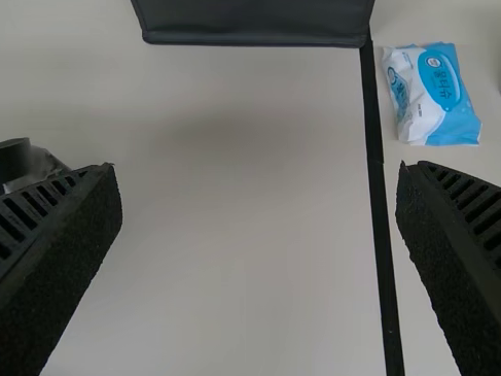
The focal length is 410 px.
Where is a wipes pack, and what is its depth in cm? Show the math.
Pixel: (432, 102)
Opposite edges: (421, 48), (442, 144)
Size in the image = √((442 − 421)² + (144 − 48)²) = 98 px
Actual size ≈ 11.5 cm
Distance from the camera = focal length × actual size / size in the image = 410 × 11.5 / 98 = 48.1 cm
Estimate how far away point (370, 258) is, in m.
0.424
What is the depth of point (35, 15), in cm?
55.4
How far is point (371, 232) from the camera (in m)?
0.435
